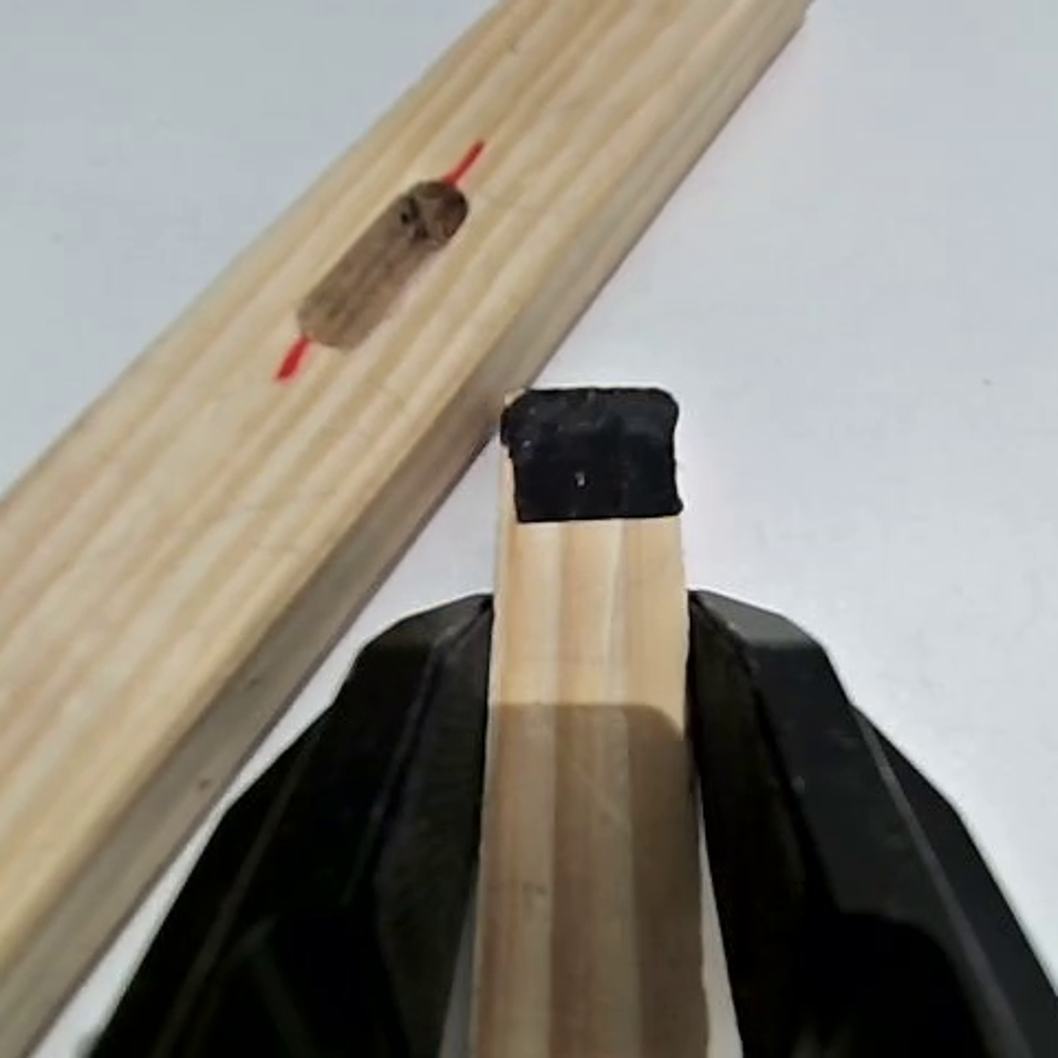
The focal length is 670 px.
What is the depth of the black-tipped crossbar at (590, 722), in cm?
8.5
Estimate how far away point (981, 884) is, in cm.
5.7
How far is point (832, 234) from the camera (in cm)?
12.1
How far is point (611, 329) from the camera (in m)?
0.116
